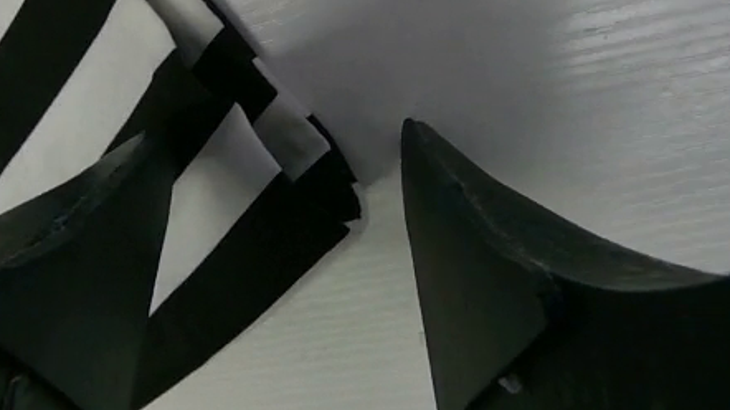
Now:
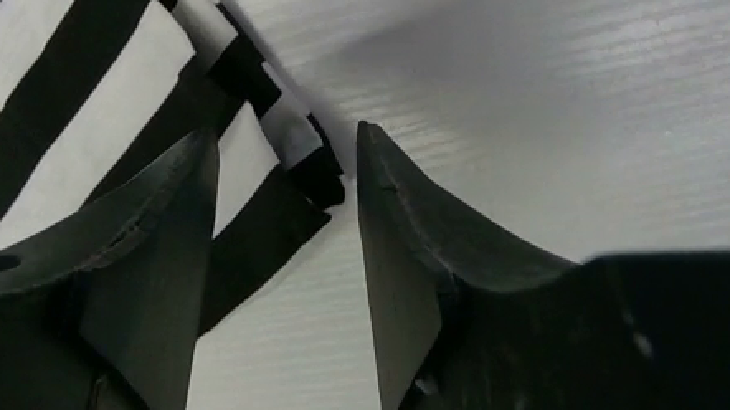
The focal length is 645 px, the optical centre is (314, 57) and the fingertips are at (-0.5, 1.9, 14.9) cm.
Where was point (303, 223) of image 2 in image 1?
[315, 236]
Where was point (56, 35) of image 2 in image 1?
[10, 34]
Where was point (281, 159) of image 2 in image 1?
[283, 166]
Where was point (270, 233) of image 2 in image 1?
[275, 246]
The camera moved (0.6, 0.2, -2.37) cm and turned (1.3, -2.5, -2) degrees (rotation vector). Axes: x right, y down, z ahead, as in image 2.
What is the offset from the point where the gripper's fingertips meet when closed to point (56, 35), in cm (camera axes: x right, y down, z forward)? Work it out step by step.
In image 1: (10, 34)
Lens distortion: small, but there's too little parallax to triangulate reliably
Depth by eye ≈ 18.7 cm
Right of the camera = (x − centre x) × depth / focal length = (56 − 314) × 18.7 / 645 = -7.5 cm
Down from the camera = (y − centre y) × depth / focal length = (35 − 57) × 18.7 / 645 = -0.6 cm
From the fingertips = (right, down, depth) − fingertips = (-7.5, -0.6, 18.7) − (-0.5, 1.9, 14.9) = (-7.0, -2.5, 3.8) cm
If I closed now, would that point be between the fingertips? no
